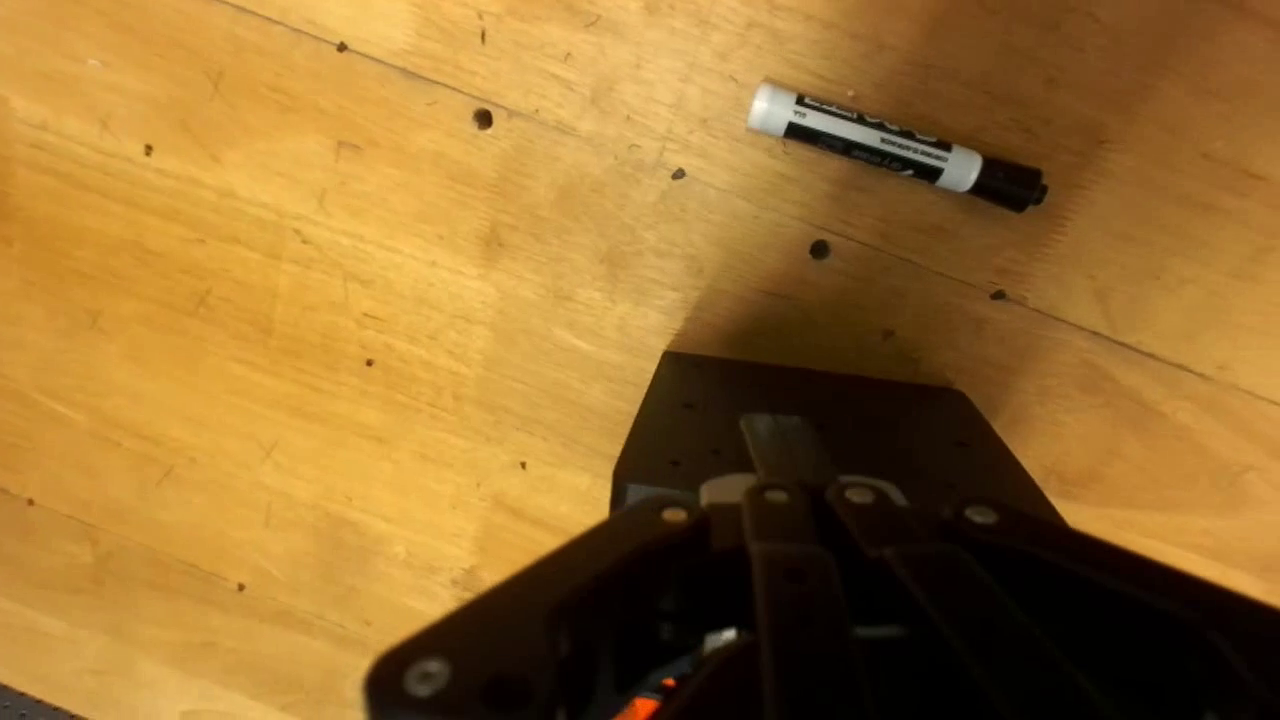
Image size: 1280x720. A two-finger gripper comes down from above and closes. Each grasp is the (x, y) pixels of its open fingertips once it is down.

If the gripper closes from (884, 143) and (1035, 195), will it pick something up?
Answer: No

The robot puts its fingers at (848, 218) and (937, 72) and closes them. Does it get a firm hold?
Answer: Yes

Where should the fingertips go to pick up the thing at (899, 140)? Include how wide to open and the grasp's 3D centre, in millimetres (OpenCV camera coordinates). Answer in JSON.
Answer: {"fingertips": [[876, 195], [913, 100]], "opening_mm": 39, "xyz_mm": [102, -87, 298]}

